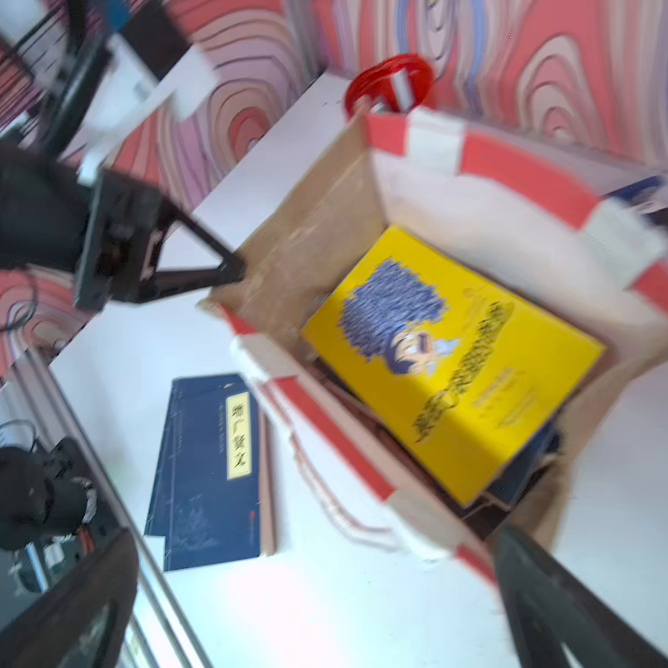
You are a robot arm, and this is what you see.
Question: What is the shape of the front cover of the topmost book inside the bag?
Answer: Rectangular

Question: How long is the bright yellow book @ (456, 359) in reality (cm)? Round it. Reply in plain English.
Answer: Approximately 21 centimetres.

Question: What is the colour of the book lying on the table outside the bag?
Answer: Dark blue

Question: Do you know how wide the bright yellow book @ (456, 359) is (cm)? Round it. Reply in plain English.
Answer: Just about 15 centimetres.

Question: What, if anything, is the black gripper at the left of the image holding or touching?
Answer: The gripper is touching the edge of the open bag.

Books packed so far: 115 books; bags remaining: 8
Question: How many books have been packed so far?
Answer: So far, 115 books have been packed.

